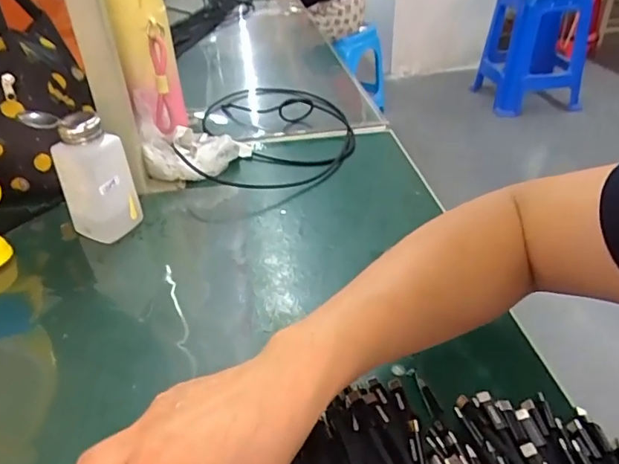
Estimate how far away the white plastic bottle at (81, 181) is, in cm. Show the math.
Opposite edges: (45, 112), (112, 243)
Real size ~ 14.4 cm
Size in pixels = sqrt((112 - 45)**2 + (243 - 112)**2) = 147 px
Focal length ~ 500 px
Distance = focal length * real size / size in pixels = 500 * 14.4 / 147 = 49.0 cm
